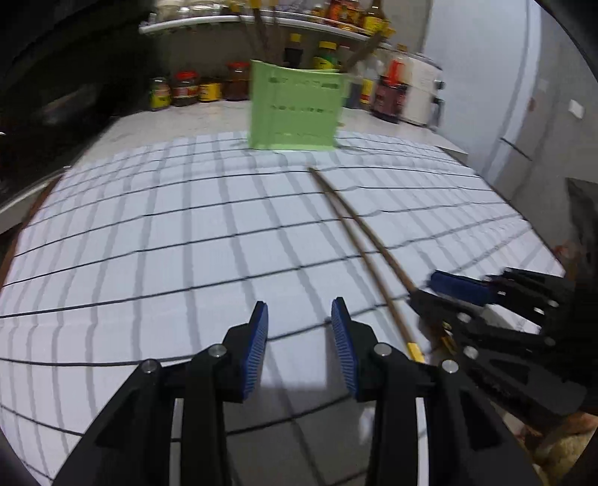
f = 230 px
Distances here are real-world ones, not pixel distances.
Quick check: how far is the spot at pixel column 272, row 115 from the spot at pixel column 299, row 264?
Best guess: 22.2 centimeters.

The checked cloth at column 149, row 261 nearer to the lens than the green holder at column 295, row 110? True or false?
true

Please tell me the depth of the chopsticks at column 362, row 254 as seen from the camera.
It's 18.6 centimeters away.

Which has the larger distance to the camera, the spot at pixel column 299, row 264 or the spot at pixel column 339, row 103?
It's the spot at pixel column 339, row 103.

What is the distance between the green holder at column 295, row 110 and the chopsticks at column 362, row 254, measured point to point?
Looks like 22.3 centimeters.

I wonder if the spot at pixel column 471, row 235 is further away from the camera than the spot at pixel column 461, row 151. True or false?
false

